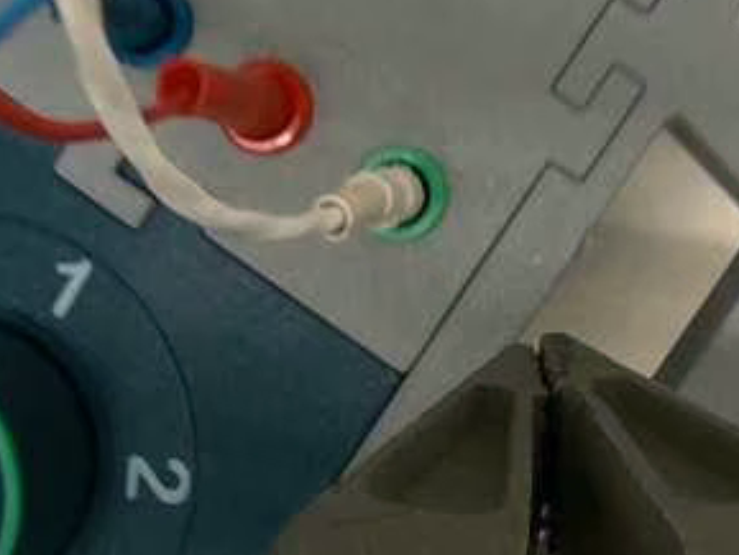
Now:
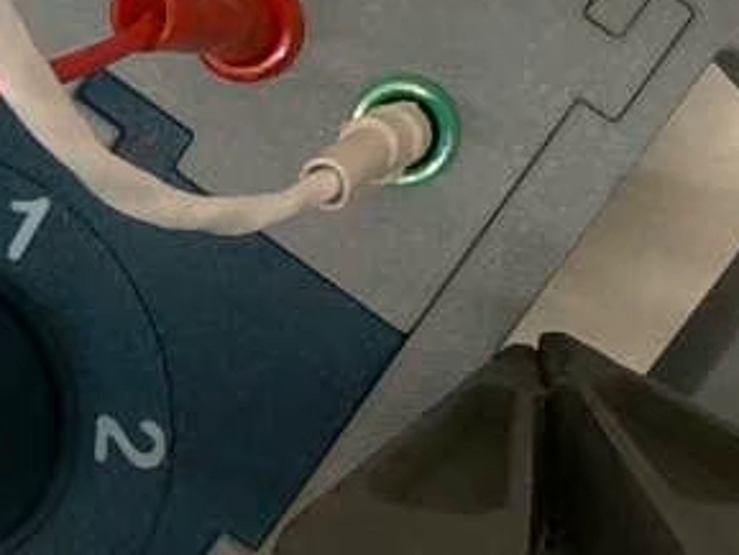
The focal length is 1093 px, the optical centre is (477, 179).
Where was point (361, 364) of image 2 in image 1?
[363, 404]
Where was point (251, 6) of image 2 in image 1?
[269, 88]
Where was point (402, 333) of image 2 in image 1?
[400, 373]
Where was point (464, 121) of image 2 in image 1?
[451, 184]
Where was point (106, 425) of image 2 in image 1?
[136, 465]
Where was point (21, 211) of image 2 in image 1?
[67, 273]
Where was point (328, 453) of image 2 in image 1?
[336, 485]
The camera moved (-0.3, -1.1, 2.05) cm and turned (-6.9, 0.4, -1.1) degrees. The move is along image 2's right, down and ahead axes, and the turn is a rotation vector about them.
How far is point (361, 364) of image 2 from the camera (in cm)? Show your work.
In image 1: (363, 404)
Lens distortion: small
Corrected for the turn = (363, 404) rotated by (6.9, -0.4, 1.1) degrees = (354, 267)
Disparity in y = 267 − 364 = -97 px
Pixels from centre = 267 − 179 = 88 px
Depth = (focal length × move down − pixels from centre × move ahead) / disparity = (1093 × (-1.1) − 88 × 2.05) / (-97) = (-1202.3 − 180.4) / (-97) = -1382.7 / (-97) = 14.3 cm
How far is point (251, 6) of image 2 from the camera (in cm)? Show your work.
In image 1: (269, 88)
Lens distortion: small
Corrected for the turn = (269, 88) rotated by (6.9, -0.4, 1.1) degrees = (260, -51)
Disparity in y = -51 − 6 = -57 px
Pixels from centre = -51 − 179 = -230 px
Depth = (focal length × move down − pixels from centre × move ahead) / disparity = (1093 × (-1.1) − (-230) × 2.05) / (-57) = (-1202.3 − (-471.5)) / (-57) = -730.8 / (-57) = 12.8 cm
